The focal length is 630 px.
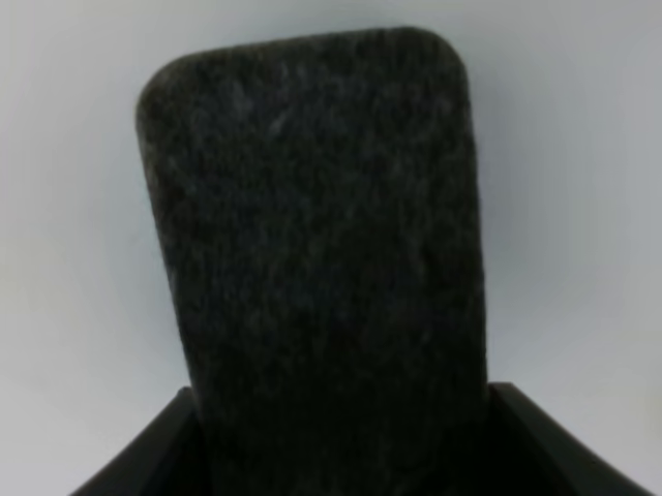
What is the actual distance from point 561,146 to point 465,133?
0.048 m

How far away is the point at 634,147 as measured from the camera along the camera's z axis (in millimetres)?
131

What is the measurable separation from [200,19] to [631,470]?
0.146 metres

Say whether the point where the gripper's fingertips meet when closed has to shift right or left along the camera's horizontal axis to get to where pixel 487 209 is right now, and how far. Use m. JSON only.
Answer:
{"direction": "right", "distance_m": 0.028}

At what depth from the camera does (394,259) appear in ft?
0.295

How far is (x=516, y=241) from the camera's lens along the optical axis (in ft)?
0.437

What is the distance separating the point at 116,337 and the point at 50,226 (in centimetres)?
2.5

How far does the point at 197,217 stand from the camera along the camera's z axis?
8.6 centimetres

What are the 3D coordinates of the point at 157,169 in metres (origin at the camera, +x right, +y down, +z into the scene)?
(-0.024, -0.011, 0.085)

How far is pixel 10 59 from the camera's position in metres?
0.103

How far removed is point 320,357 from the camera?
92 mm

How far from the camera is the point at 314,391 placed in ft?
0.305

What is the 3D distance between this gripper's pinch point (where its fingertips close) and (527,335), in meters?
0.044

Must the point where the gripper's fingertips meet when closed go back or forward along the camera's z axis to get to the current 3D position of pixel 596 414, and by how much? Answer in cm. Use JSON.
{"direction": "forward", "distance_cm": 2.9}

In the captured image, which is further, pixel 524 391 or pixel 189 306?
pixel 524 391

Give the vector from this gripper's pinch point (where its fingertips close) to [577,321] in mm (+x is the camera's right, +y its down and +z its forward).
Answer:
(51, -14, 18)

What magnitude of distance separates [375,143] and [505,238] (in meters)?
0.057

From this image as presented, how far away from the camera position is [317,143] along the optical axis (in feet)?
0.279

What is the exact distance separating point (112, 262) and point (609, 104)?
10.2 cm

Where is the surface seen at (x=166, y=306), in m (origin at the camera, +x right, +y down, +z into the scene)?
(-0.034, 0.011, 0.125)

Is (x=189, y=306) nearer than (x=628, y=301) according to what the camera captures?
Yes

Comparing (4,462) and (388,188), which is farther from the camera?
(4,462)

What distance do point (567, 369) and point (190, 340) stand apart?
0.309 ft

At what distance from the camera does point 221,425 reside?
0.093 m

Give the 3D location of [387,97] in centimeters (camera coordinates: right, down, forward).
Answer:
(0.7, -2.1, 8.5)
